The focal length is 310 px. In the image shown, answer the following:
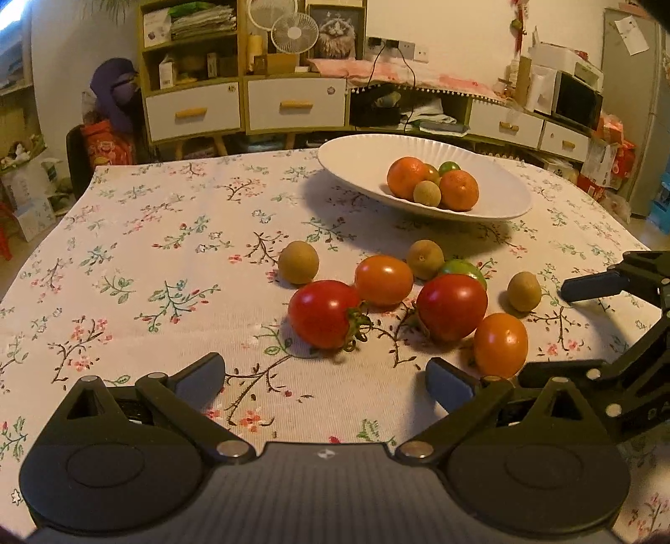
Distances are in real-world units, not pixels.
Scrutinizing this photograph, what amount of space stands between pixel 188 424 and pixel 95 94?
1.356m

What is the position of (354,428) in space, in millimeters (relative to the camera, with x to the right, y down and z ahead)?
(13, 63, 129)

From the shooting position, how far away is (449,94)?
1080mm

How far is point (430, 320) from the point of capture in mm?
152

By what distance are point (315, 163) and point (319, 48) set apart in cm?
111.2

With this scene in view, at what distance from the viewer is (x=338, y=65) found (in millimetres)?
969

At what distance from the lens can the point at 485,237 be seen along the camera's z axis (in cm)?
24.5

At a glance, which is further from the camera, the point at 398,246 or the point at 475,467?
the point at 398,246

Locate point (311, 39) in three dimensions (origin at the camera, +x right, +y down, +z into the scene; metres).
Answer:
(-0.055, -0.961, 0.930)

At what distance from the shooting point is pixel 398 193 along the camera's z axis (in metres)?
0.271

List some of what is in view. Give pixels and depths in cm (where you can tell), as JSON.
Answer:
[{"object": "green fruit", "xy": [465, 268]}, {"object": "flowered desk", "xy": [138, 251], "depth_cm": 21.9}, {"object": "bigger red tomato", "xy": [452, 307], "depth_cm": 14.8}, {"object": "white drawers", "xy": [295, 104], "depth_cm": 99.6}, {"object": "white plate", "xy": [502, 196], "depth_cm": 26.2}, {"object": "stemmed red tomato", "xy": [324, 314], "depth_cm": 14.6}]

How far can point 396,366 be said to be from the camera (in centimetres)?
15.5

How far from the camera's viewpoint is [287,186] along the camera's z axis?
0.999 ft

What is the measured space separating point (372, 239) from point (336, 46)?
50.83 inches

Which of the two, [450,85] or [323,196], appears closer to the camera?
[323,196]

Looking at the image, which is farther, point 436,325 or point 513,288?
point 513,288

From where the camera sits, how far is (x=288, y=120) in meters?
1.037

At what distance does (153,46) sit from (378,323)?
123.7 cm
